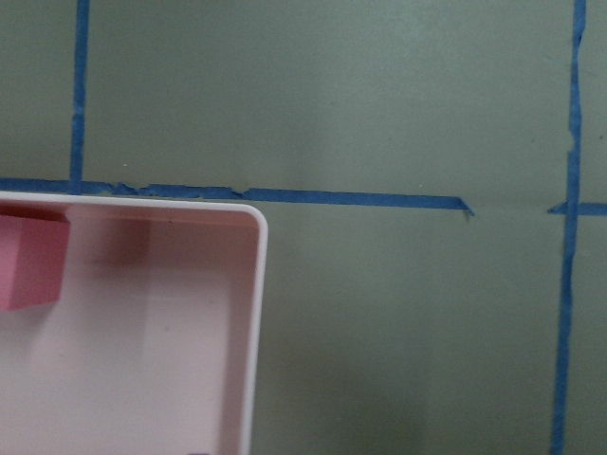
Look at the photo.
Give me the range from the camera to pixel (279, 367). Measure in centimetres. 34.9 centimetres
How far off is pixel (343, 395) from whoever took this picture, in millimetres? 350 millimetres
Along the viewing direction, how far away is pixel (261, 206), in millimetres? 351 millimetres
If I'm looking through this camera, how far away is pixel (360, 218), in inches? 13.8 inches
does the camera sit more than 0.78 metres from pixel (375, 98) no
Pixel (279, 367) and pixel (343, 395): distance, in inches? 2.2 inches
